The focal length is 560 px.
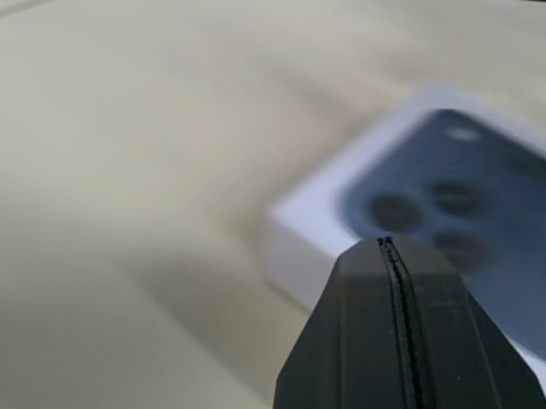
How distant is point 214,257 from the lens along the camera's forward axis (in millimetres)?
151

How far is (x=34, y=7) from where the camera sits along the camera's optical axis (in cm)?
21.4

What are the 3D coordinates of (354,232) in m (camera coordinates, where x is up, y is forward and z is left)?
(-0.007, 0.132, -0.020)

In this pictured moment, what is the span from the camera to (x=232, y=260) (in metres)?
0.15

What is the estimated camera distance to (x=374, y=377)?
0.06m

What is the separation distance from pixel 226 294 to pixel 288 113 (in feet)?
0.27

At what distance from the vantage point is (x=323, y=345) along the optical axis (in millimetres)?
68

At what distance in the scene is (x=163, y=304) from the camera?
0.461 ft

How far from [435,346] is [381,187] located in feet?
0.28

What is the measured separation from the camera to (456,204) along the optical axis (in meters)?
0.14

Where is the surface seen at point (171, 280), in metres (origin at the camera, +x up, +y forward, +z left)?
(-0.020, 0.145, 0.025)

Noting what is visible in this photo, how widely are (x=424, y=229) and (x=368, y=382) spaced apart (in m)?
0.08

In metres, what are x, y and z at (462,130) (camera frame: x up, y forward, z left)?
(0.023, 0.166, -0.059)

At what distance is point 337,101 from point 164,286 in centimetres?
10.4

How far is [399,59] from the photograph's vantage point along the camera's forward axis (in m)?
0.24

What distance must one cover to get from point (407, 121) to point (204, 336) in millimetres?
86

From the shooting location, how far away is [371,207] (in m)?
0.14
